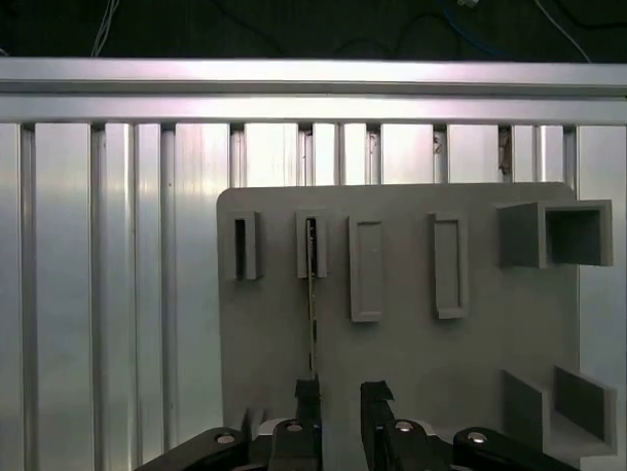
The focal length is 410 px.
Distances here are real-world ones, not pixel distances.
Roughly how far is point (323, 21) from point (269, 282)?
1028 millimetres

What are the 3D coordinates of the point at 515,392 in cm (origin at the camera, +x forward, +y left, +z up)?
(21.7, -11.0, -8.5)

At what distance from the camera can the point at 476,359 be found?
0.757ft

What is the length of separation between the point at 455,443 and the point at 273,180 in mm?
168

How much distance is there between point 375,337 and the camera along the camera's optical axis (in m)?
0.229

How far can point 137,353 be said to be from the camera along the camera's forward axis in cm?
23.3

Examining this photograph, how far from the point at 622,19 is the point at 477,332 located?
1343 mm

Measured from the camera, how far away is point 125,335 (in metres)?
0.233

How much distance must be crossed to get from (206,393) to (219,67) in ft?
0.619

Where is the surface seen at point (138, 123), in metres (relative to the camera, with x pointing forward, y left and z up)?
(0.237, 0.102, 0.065)

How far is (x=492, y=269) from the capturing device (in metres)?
0.232

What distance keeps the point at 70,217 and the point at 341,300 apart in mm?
162

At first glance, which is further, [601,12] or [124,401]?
[601,12]

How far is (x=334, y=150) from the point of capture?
0.784ft

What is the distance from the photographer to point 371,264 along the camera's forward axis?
221 mm

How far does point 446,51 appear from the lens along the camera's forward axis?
3.558 feet

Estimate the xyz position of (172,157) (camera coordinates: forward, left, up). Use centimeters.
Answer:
(23.8, 8.3, 4.5)

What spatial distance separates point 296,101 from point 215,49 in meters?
0.948

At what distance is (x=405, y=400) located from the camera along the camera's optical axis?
22.9cm

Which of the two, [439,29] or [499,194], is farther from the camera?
[439,29]

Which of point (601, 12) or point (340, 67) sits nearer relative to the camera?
point (340, 67)
